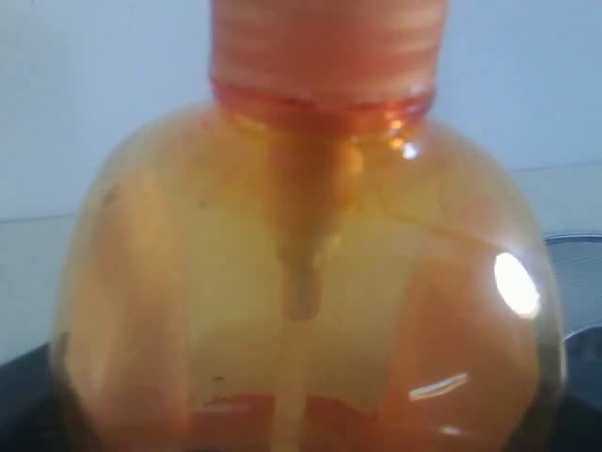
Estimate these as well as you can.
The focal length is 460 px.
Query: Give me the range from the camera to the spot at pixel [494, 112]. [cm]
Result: Approximately 43.9 cm.
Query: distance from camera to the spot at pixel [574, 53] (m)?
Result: 0.419 m, roughly.
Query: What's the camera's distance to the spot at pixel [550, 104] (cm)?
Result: Estimated at 44.7 cm.
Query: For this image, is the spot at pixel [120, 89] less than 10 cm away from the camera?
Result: no
